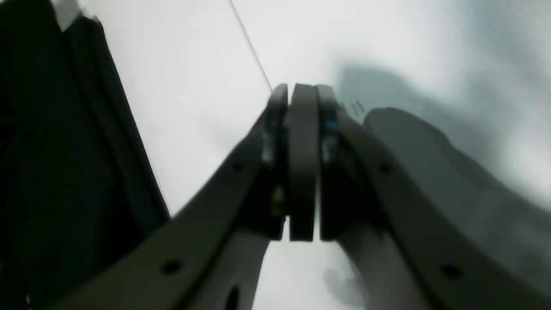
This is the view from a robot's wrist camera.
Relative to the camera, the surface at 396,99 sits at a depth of 6.5 inches.
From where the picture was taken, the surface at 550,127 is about 5.3 inches away.
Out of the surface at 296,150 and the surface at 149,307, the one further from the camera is the surface at 296,150.
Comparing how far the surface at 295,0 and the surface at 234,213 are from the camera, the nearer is the surface at 234,213.
